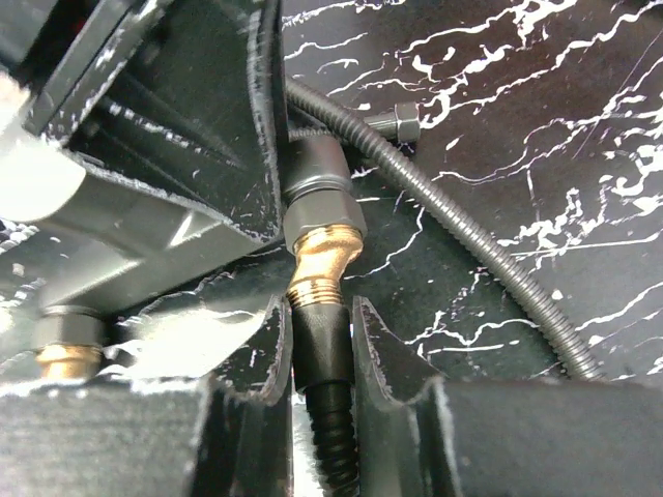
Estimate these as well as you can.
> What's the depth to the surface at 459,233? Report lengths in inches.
The camera is 8.2 inches from the surface at 459,233.
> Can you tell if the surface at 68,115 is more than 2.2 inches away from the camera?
Yes.
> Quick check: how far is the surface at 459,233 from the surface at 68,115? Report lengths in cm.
My estimate is 17.1 centimetres.
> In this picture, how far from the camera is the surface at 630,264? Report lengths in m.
Depth: 0.206 metres.
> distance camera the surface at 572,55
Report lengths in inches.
Close to 10.0 inches.
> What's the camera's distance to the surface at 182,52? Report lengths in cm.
Somewhere near 10.4 centimetres.
